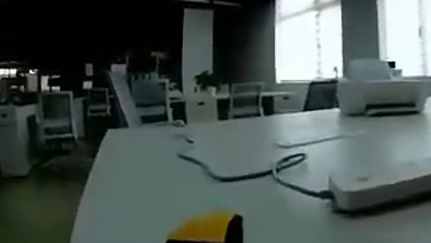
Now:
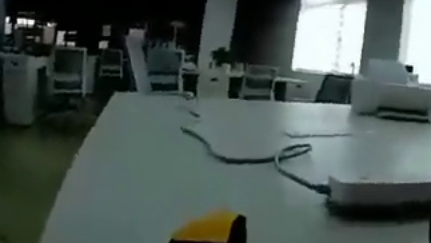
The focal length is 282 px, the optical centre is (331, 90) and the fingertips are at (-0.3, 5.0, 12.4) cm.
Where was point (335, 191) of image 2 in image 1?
[336, 194]
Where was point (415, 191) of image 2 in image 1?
[413, 185]
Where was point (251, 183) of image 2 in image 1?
[252, 198]
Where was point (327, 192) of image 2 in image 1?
[329, 197]
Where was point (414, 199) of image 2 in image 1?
[412, 192]
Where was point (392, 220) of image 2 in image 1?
[391, 211]
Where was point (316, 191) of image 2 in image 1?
[317, 197]
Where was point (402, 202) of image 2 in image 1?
[401, 196]
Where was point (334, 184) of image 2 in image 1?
[334, 188]
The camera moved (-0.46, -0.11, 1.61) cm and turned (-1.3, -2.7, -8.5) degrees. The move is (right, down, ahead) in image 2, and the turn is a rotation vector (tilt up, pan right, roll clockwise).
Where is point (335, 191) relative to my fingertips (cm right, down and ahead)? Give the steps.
Match in image 1: (336, 194)
Lens distortion: small
Corrected for the turn = (336, 194) rotated by (1.3, 2.7, 8.5) degrees = (334, 187)
Shift in y = 187 - 191 = -4 px, too small to triangulate
Estimated depth ≈ 30.6 cm
Right of the camera ≈ 0.5 cm
Down from the camera ≈ 11.5 cm
Offset = (right, down, depth) - fingertips = (0.5, 11.5, 30.6) - (-0.3, 5.0, 12.4) = (0.8, 6.5, 18.2) cm
Between the fingers? no
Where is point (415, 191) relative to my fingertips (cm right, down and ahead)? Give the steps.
Match in image 1: (413, 185)
Lens distortion: too large to triangulate
Estimated depth ≈ 30.9 cm
Right of the camera ≈ 10.0 cm
Down from the camera ≈ 12.0 cm
Offset = (right, down, depth) - fingertips = (10.0, 12.0, 30.9) - (-0.3, 5.0, 12.4) = (10.3, 7.0, 18.5) cm
Between the fingers? no
